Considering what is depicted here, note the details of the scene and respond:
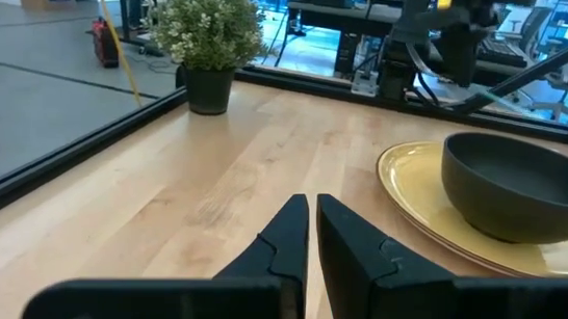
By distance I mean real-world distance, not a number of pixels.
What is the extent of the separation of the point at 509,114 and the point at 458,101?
0.116 meters

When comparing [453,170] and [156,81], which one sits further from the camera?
[156,81]

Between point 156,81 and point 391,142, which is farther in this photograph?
point 156,81

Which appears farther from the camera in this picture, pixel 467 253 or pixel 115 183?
pixel 115 183

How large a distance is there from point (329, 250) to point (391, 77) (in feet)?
2.145

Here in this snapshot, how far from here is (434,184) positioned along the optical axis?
0.423 meters

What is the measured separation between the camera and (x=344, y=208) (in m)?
0.093

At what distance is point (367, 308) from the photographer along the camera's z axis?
0.063m

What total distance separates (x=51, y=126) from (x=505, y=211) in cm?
244.1

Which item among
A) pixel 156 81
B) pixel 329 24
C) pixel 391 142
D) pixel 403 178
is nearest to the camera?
pixel 403 178

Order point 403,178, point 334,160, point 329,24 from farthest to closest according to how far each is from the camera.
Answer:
point 329,24
point 334,160
point 403,178

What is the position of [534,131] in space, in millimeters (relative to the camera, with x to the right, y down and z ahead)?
(484, -54, 645)

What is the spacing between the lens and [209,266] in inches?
11.17

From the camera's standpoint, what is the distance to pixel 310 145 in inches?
19.80

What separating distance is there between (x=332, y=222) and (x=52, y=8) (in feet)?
19.634

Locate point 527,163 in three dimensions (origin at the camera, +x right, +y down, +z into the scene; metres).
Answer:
(0.274, 0.005, 0.376)

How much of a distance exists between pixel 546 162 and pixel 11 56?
13.670 ft

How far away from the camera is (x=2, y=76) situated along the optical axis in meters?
2.723

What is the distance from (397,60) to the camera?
0.655m

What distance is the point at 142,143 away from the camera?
0.452 meters

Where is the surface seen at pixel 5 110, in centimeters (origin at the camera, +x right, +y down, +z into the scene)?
(-183.8, -32.3, 219.2)

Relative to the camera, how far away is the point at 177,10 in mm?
462

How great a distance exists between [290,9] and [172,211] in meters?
0.985
